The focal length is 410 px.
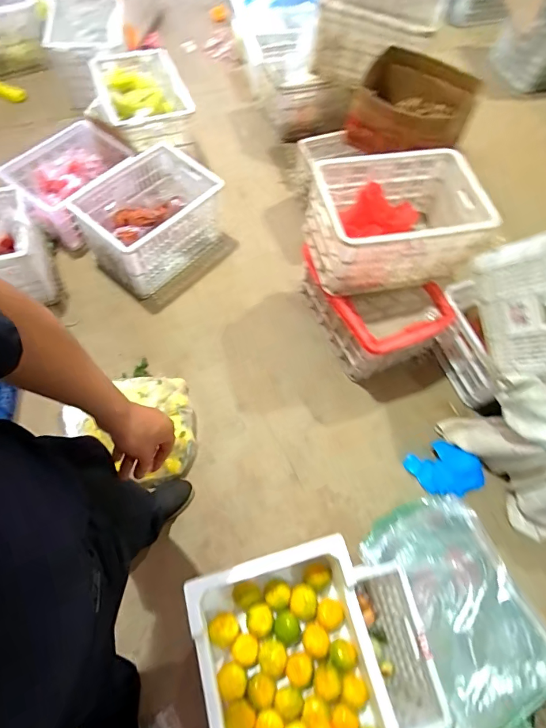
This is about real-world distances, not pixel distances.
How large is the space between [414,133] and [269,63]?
0.942 meters

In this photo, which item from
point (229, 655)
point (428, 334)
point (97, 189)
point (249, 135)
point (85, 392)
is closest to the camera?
point (85, 392)

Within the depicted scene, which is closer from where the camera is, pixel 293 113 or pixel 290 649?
pixel 290 649

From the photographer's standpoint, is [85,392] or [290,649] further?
[290,649]

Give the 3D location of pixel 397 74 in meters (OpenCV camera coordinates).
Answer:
(0.481, -1.122, 1.581)

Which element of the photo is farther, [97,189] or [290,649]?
[97,189]

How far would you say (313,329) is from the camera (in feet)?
5.144

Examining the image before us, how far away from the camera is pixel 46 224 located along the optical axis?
1.558m

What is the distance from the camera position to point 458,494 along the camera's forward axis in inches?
52.79

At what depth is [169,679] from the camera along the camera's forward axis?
1102 millimetres

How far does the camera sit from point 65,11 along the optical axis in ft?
6.370

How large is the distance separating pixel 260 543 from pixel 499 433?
33.71 inches

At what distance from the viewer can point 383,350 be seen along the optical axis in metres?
1.328

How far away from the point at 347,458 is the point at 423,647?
0.552 m

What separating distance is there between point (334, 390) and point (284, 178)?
1.034 m

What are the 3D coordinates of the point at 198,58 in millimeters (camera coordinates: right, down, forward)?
(-399, -1649, 2200)

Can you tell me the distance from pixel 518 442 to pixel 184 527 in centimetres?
107.0

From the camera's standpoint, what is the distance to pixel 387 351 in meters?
1.333

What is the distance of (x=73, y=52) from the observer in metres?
1.836

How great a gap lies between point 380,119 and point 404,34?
357 millimetres

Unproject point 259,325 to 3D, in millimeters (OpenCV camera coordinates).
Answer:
(-53, -151, 1609)

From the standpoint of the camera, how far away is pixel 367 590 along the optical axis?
3.920 feet

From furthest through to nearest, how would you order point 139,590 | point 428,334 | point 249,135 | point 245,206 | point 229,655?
point 249,135 > point 245,206 > point 428,334 > point 139,590 > point 229,655
